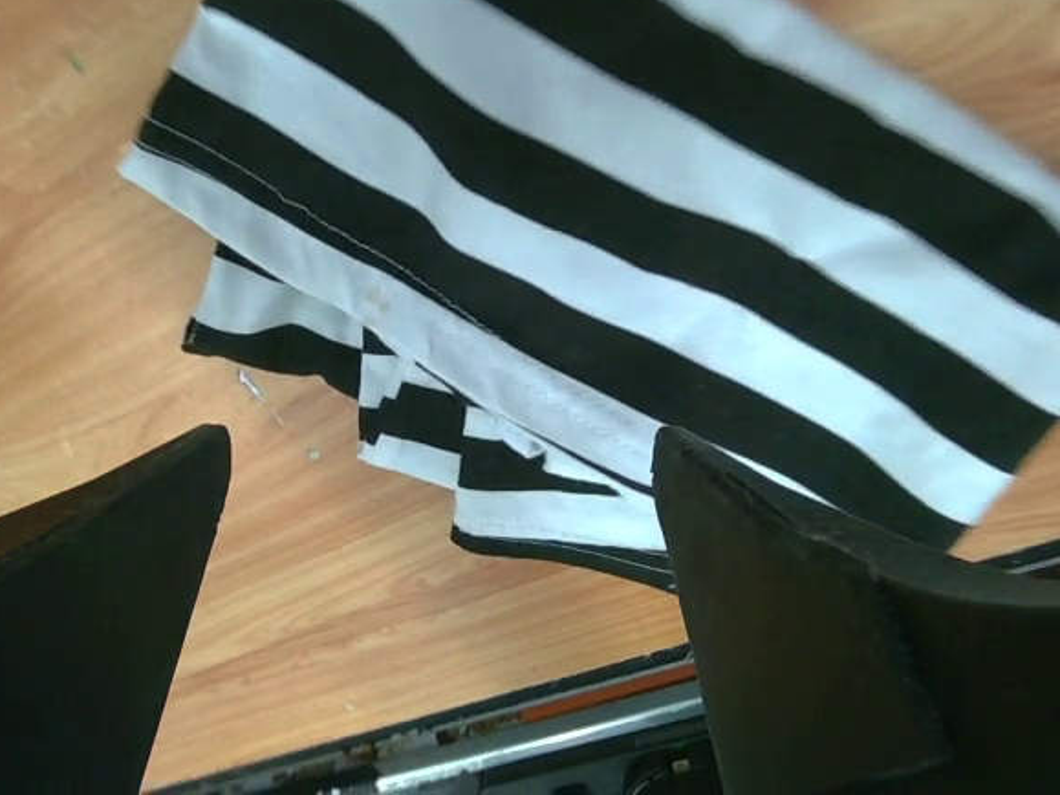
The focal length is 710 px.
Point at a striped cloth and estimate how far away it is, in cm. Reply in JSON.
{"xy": [533, 180], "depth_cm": 18.4}
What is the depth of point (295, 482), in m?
0.252
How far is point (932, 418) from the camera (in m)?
0.196
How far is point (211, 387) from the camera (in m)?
0.234
